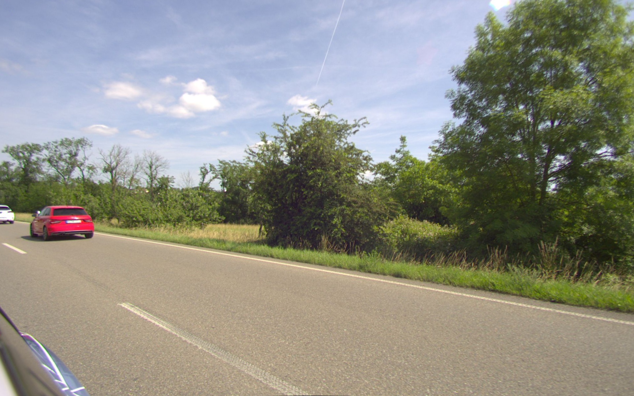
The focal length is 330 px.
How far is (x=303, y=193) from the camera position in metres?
13.2

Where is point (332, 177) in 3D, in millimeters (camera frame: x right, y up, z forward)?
(728, 683, 11789)

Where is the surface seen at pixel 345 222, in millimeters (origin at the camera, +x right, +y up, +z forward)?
(1231, -932, 12062)

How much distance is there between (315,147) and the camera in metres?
11.1

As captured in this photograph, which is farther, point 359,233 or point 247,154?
point 247,154

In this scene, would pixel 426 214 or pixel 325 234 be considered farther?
pixel 426 214

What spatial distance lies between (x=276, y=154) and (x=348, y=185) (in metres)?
3.40

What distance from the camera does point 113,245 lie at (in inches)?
496

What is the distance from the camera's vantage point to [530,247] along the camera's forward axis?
11.7 m

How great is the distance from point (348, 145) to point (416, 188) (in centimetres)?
1094

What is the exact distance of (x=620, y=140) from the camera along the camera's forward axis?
9.94 m

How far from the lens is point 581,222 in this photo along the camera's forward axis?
14514mm

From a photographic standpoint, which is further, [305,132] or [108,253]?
[305,132]

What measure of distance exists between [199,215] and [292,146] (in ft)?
64.0

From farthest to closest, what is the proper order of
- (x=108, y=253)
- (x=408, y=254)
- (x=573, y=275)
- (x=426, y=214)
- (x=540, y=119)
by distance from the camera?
1. (x=426, y=214)
2. (x=408, y=254)
3. (x=540, y=119)
4. (x=573, y=275)
5. (x=108, y=253)

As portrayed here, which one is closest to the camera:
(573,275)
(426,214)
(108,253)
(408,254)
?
(108,253)

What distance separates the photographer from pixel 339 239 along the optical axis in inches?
474

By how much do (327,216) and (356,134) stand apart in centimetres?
431

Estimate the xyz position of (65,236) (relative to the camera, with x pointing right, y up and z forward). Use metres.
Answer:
(-9.09, -1.40, 12.13)

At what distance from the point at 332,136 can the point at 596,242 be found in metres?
9.99

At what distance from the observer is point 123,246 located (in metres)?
12.1

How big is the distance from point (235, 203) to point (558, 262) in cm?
6968

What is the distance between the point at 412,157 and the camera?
26261mm
